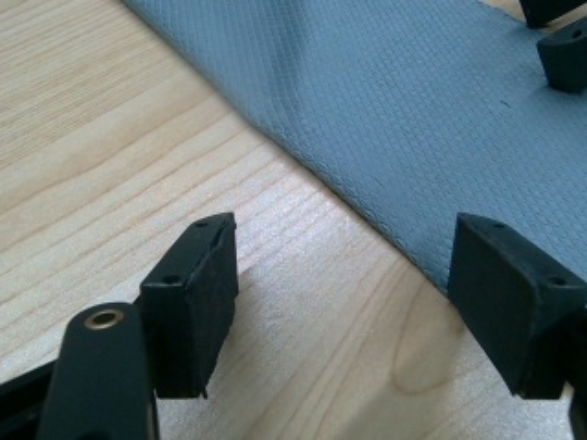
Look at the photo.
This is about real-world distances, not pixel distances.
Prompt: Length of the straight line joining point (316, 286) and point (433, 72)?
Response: 9.8 cm

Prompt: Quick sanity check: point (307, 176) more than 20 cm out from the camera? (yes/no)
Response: no

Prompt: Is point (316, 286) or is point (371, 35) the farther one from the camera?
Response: point (371, 35)

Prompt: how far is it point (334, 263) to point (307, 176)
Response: 3.1 cm

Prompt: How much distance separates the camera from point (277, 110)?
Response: 13.8 cm

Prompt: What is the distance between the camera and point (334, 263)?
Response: 11.1 cm

